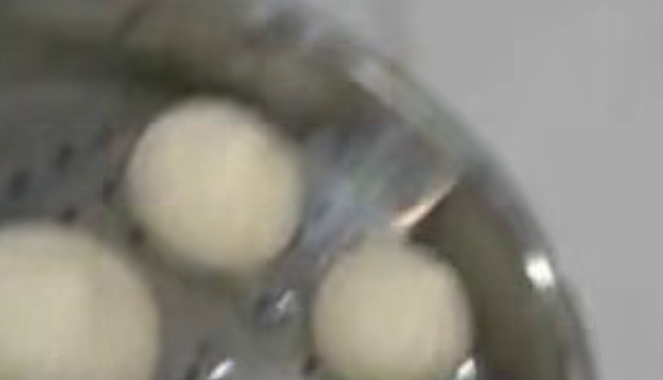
Taking depth into account, the baozi near [39, 335] and point [196, 150] are 0.114 meters apart.
The camera sees the baozi near [39, 335] at a depth of 0.275 meters.
Between point [412, 142] and point [50, 288], the greater distance from the camera belongs to point [412, 142].
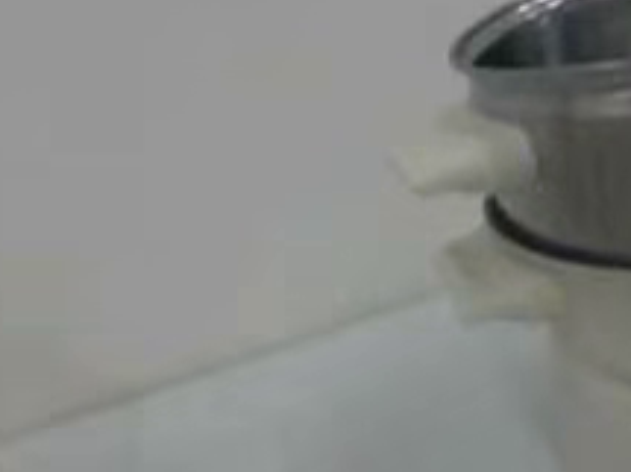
Taking depth into account, point [74, 224] and point [500, 467] are 0.362 meters apart.
The camera sees point [567, 455] at a depth of 0.490 meters.
Between point [538, 279] and point [585, 112], the greater distance from the camera belongs to point [538, 279].
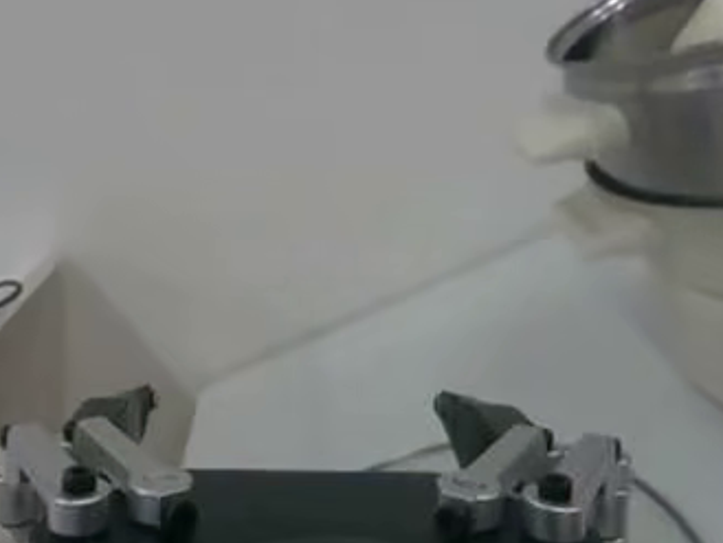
Taking depth into account, point [277, 368] and point [130, 40] are 0.356 meters apart.
The camera sees point [194, 14] at a depth of 0.654 meters.
Between point [688, 12] and point [130, 40], the greater distance from the camera belongs to point [130, 40].
